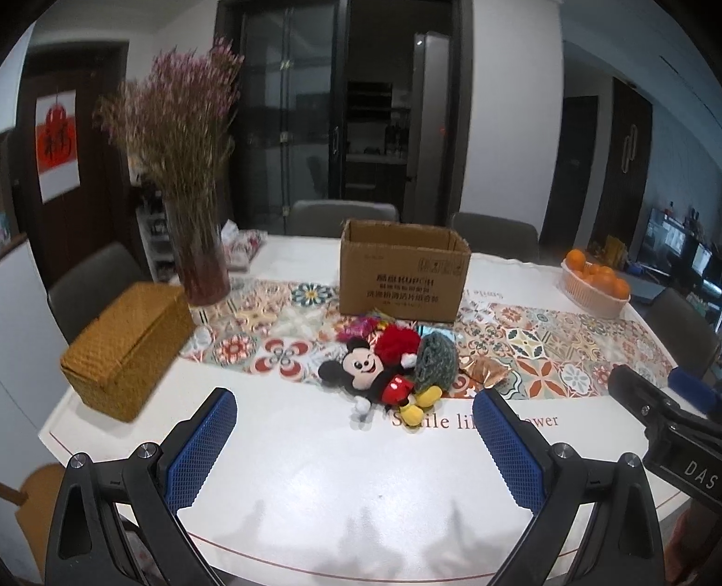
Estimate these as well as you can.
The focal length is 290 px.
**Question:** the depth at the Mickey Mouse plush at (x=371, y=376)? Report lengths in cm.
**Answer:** 37.8 centimetres from the camera.

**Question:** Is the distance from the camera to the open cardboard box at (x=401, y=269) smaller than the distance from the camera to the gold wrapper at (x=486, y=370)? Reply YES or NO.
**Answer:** NO.

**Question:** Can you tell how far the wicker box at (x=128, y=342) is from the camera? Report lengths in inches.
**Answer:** Around 12.6 inches.

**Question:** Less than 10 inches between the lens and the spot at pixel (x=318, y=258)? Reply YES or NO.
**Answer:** NO.

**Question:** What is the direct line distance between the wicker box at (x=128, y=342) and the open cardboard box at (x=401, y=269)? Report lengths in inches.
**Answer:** My estimate is 18.3 inches.

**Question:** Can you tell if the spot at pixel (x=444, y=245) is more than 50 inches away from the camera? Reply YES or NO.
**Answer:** NO.

